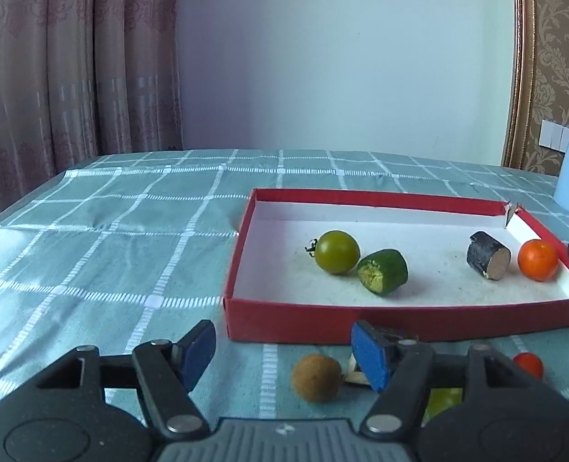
Input: Pick the farther one: the spot at <541, 38> or the spot at <143, 103>.
Output: spot at <143, 103>
Input: Does the spot at <244, 363> appear deeper in the image than the spot at <131, 453>? Yes or no?
Output: yes
Input: When you look at this picture and think about how far things are from the camera, which would you say is nearer, the spot at <497, 196> or the spot at <456, 116>?
Output: spot at <497, 196>
Input: What's the 3D distance the spot at <541, 38> to the spot at <165, 391> (mm)? Leave out the unit.
Output: 1280
Input: Is distance camera to the spot at <165, 391> smaller than 100 millimeters? Yes or no?
Output: yes
Input: Any idea how far the spot at <244, 363> is from the spot at <456, 116> (mm)? Leave out the unit.
Output: 1162
Input: Please estimate how far the spot at <143, 103> lies from the spot at <497, 196>. In mm, please. Leave out the unit.
Output: 1140
